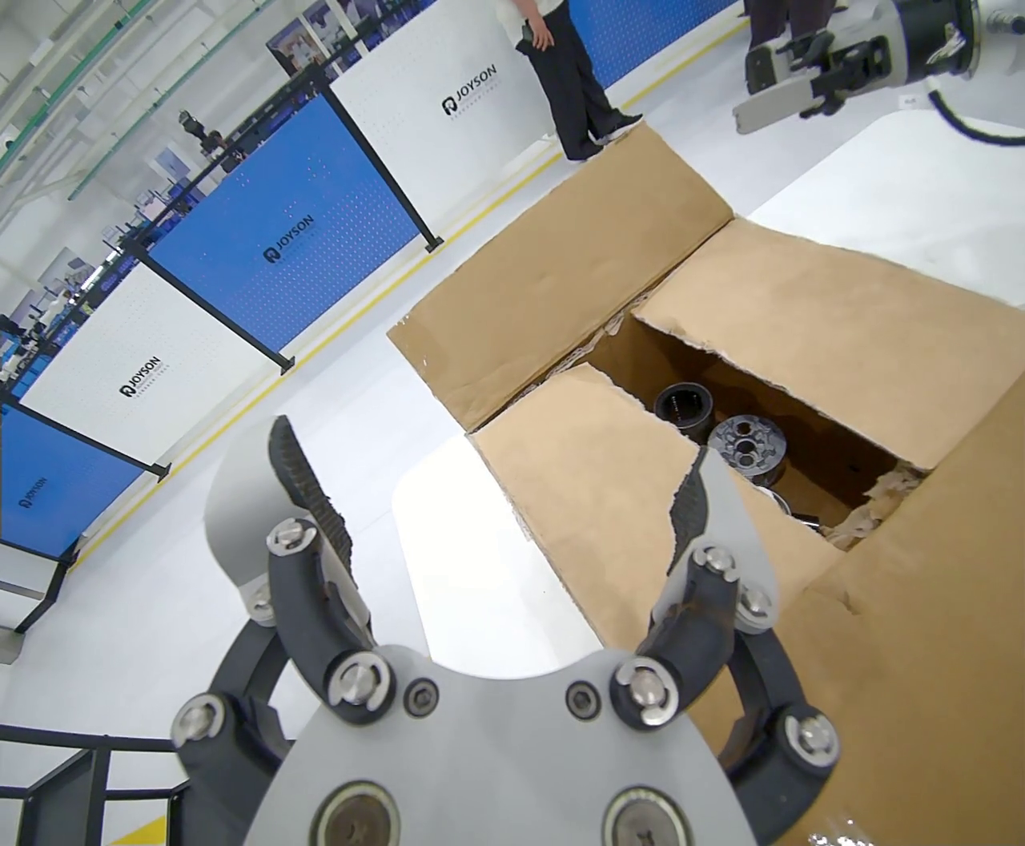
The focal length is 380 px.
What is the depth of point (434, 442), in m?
1.664
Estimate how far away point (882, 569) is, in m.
0.163
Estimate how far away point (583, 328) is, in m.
0.325
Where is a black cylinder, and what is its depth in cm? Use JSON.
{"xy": [681, 404], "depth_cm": 35.2}
